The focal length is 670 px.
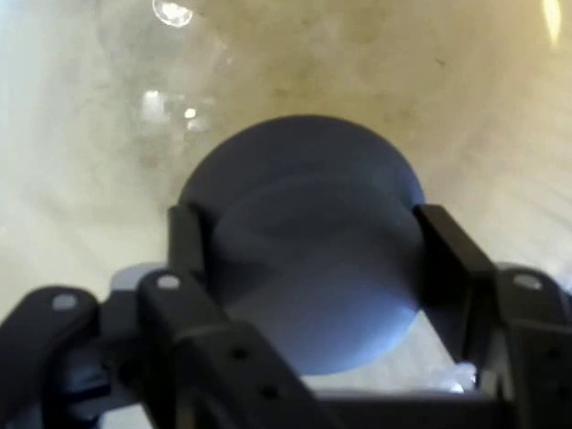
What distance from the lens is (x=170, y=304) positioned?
116 mm

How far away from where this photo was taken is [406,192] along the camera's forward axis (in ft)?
0.556

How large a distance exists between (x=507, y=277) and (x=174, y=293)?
64 millimetres

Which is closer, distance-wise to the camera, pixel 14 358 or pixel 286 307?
pixel 14 358

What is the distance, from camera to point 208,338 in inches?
3.93

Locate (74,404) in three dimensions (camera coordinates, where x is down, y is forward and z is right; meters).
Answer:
(0.033, 0.113, -0.036)

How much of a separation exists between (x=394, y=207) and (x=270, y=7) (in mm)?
139

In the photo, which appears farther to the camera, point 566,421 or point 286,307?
point 286,307

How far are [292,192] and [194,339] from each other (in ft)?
0.204

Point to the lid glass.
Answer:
[110,155]

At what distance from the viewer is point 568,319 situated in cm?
12.4

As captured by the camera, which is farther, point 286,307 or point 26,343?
point 286,307

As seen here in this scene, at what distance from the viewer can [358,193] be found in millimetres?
158

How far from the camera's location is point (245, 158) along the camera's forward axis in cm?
16.3

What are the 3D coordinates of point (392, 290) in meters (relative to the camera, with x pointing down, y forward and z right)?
(0.017, 0.157, 0.023)

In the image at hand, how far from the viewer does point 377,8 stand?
0.904ft

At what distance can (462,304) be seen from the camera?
145mm

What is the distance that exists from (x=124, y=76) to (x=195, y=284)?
0.171m
